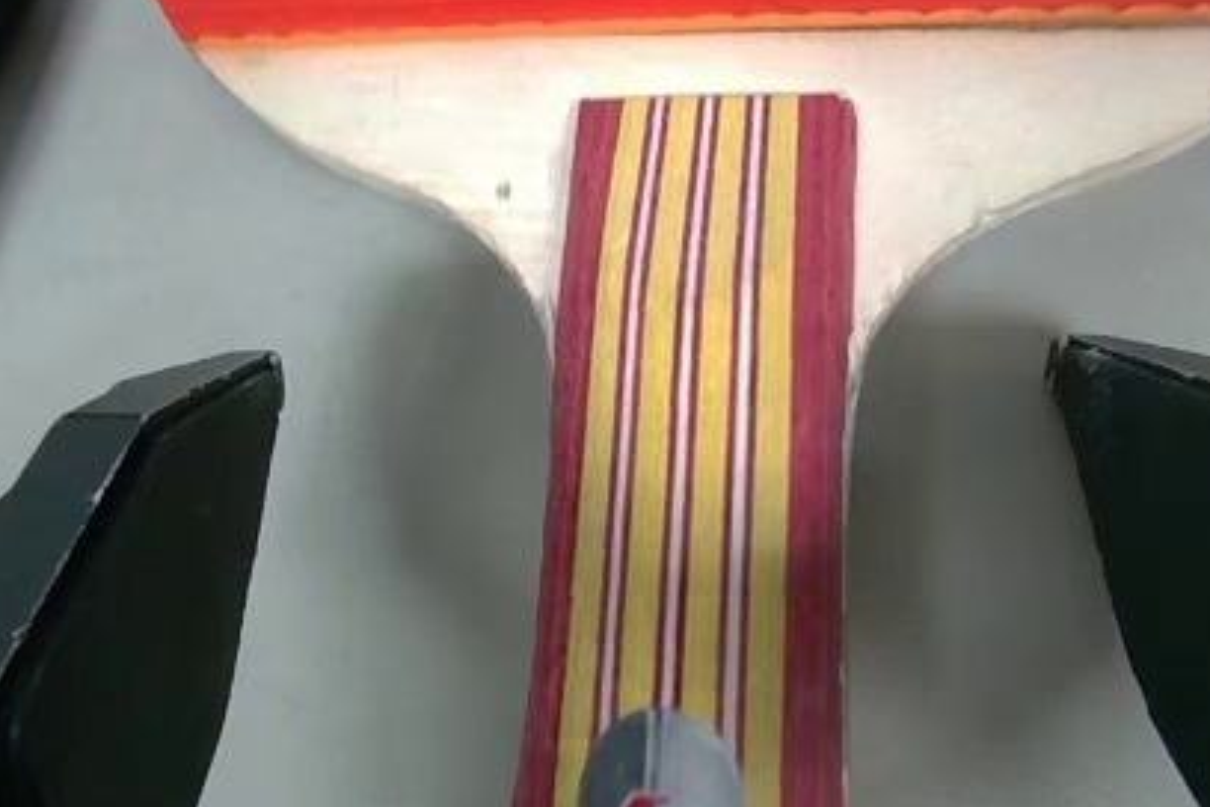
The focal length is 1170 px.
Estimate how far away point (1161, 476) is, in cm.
8.3
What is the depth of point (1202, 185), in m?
0.104
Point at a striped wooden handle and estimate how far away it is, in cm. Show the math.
Pixel: (680, 443)
Edge pixels: (549, 508), (841, 536)
Span in pixels = sqrt((841 - 549)^2 + (536 - 508)^2) = 293 px
Actual span: about 2.3 cm
Depth = focal length * actual span / span in pixels = 1170 * 2.3 / 293 = 9.2 cm
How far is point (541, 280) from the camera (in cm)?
10.3
